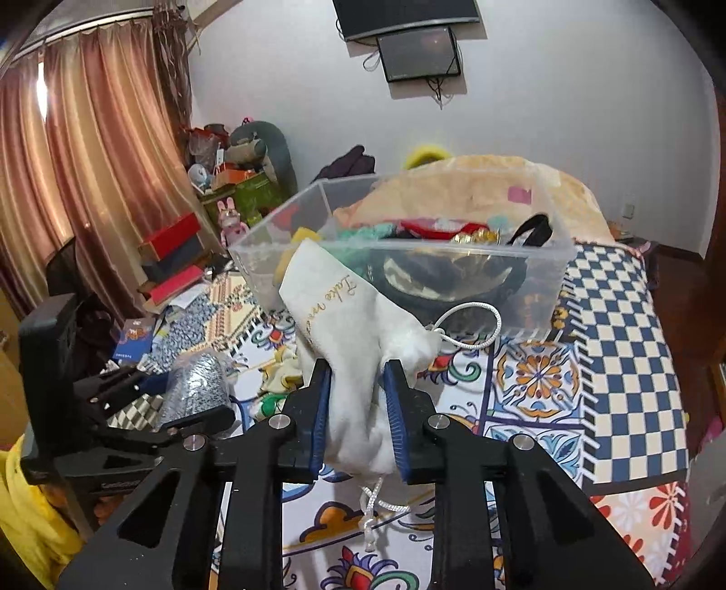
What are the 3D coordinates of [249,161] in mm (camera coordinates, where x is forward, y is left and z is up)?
(1588, 694, 913)

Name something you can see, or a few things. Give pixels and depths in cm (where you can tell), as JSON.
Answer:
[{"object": "white drawstring pouch", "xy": [345, 318], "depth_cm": 11.9}, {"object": "beige blanket", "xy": [490, 182], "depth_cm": 24.2}, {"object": "clear plastic bin", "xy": [540, 254]}]

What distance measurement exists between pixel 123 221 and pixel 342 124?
144.3cm

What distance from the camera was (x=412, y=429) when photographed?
0.246ft

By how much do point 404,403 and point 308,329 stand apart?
0.051m

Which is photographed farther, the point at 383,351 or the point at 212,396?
the point at 212,396

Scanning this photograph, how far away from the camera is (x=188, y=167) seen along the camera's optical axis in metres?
1.628

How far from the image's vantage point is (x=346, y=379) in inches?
4.12

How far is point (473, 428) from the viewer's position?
0.134 meters

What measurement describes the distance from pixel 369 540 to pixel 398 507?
0.076 feet

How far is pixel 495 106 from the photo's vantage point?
41.49 inches

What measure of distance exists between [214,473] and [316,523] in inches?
3.49

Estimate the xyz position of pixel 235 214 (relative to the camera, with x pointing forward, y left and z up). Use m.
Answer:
(1.055, 0.499, 0.360)

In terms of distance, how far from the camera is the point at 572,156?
1.018 metres

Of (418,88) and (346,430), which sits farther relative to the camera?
(418,88)

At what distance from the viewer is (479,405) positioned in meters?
0.144

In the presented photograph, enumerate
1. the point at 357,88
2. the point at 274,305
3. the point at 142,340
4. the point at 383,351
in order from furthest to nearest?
the point at 357,88
the point at 142,340
the point at 274,305
the point at 383,351

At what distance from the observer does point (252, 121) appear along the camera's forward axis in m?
1.560
